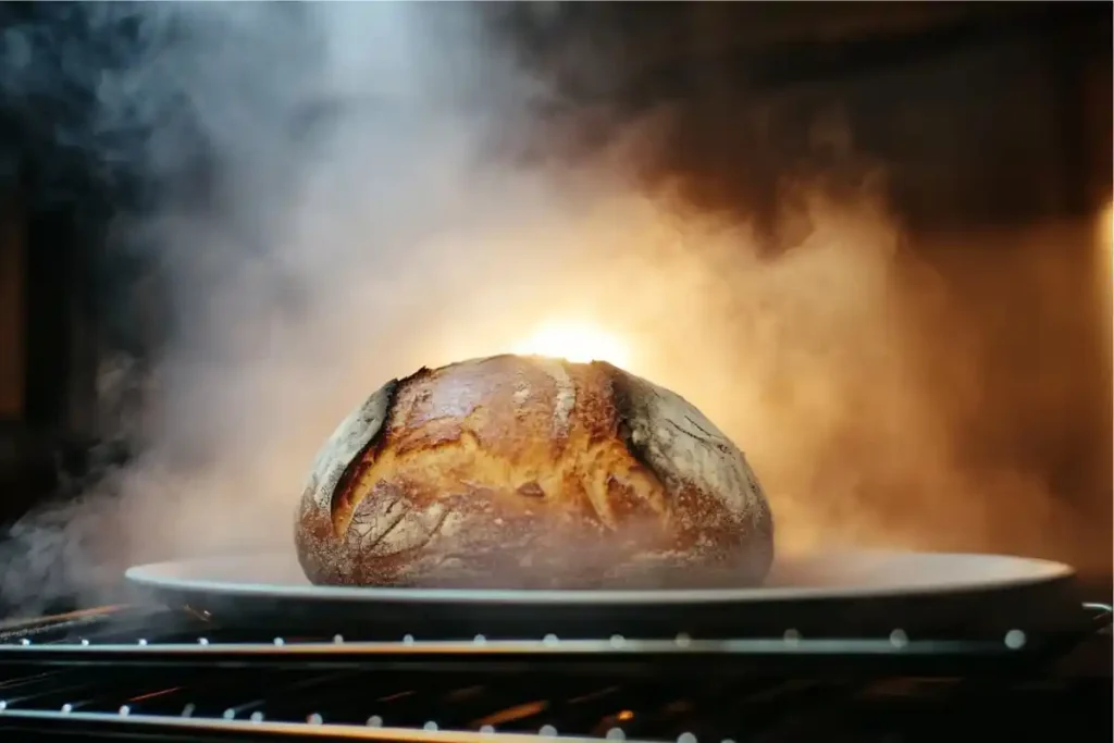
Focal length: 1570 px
1. How much more depth does the surface at (229, 141) have than the pan rim at pixel (598, 597) in metres? Use a full sentence.
The camera's distance to the surface at (229, 141) is greater than its distance to the pan rim at pixel (598, 597) by 0.18 metres.
2. How far away from the viewer does the loaf of bread at pixel (532, 485) sit in metres? Use a full sentence.
Seen from the camera, the loaf of bread at pixel (532, 485) lies at a depth of 0.67 metres.
3. Give the depth of the surface at (206, 2) relative to the camera. [metres] Use a full sentence.
The camera sees the surface at (206, 2) at a depth of 0.74 metres.
4. Distance of the surface at (886, 510) from camera < 1 metre?
Yes
